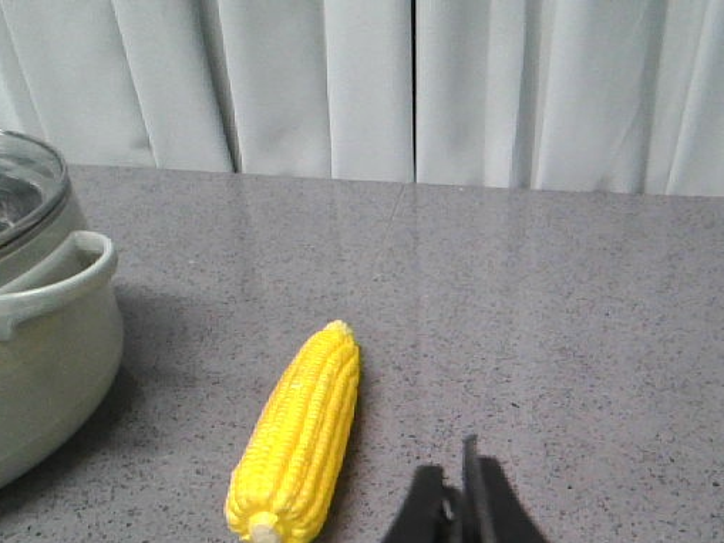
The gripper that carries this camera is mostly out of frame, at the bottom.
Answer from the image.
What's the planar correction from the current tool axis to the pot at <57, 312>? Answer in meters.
left by 0.201, down by 0.048
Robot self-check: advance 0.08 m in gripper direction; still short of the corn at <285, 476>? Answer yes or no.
Yes.
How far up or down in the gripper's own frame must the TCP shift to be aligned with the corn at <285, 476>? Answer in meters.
down by 0.114
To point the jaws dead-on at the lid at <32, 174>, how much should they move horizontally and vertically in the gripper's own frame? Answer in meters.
left by 0.256, up by 0.006
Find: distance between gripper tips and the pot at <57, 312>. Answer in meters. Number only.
0.314
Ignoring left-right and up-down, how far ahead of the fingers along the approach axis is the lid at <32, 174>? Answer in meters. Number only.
0.332
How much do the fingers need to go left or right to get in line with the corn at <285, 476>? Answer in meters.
left by 0.081
